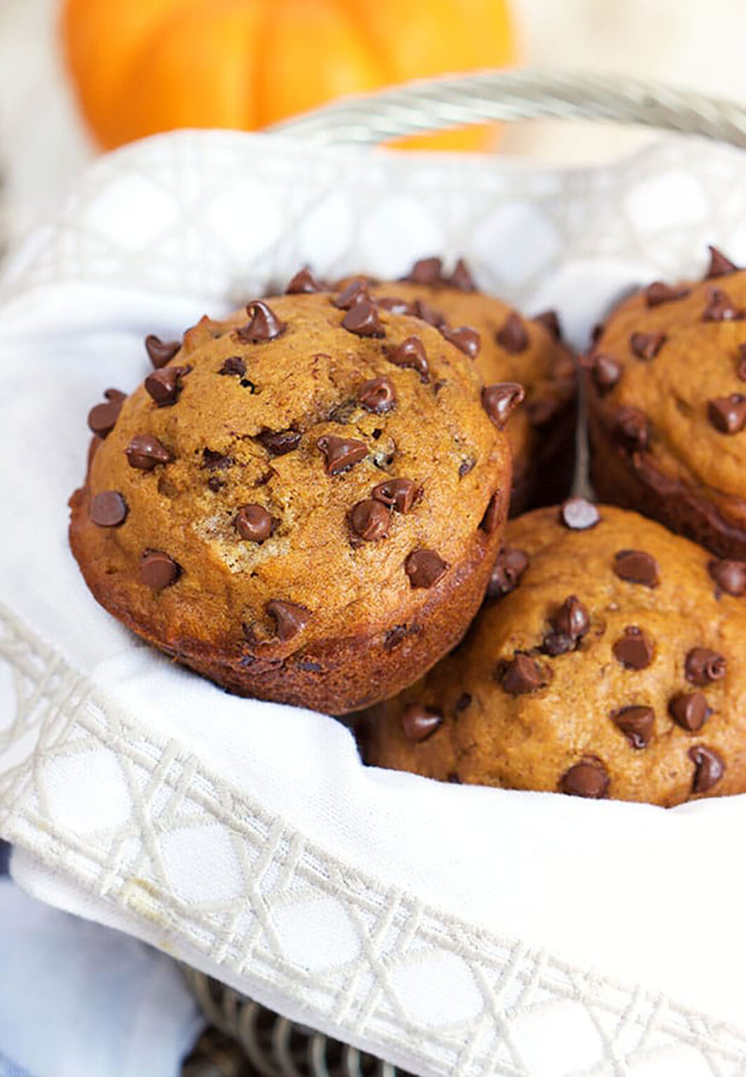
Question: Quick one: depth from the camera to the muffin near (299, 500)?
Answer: The camera sees the muffin near (299, 500) at a depth of 27.6 cm.

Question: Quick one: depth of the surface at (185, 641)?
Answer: The camera sees the surface at (185, 641) at a depth of 28.0 cm.

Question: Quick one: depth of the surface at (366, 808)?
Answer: The camera sees the surface at (366, 808) at a depth of 27.8 cm.

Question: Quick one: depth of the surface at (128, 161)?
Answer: The camera sees the surface at (128, 161) at a depth of 35.3 cm.

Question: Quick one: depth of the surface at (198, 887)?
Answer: The camera sees the surface at (198, 887) at a depth of 27.7 cm.

